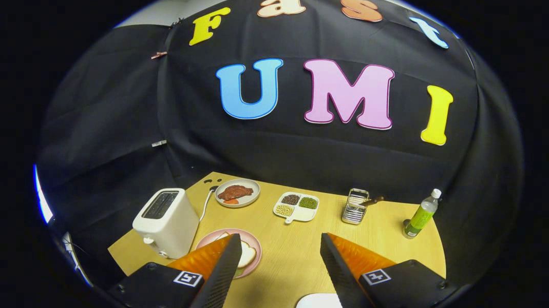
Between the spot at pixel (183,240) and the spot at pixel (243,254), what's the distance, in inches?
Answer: Around 7.3 in, point to point.
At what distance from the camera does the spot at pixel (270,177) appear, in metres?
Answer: 0.824 m, roughly.
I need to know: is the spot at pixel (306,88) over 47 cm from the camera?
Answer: Yep.
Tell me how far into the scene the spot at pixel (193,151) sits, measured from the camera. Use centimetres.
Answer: About 96.7 cm from the camera.
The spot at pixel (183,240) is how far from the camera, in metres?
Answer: 0.371 m, roughly.
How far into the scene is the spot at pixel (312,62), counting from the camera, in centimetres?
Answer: Around 54.5 cm.
